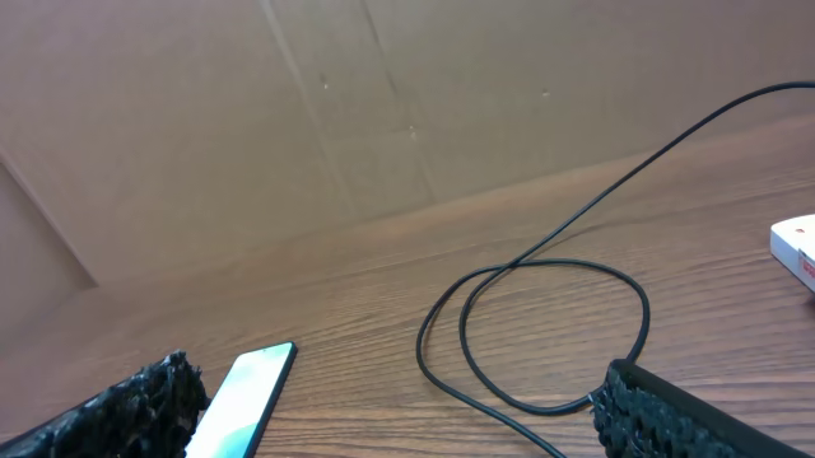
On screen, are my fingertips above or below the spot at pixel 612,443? In the frame, the fingertips are above the spot at pixel 612,443.
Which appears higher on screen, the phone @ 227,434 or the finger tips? The finger tips are higher in the photo.
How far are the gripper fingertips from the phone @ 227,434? The fingertips are 33.7 cm from the phone @ 227,434.
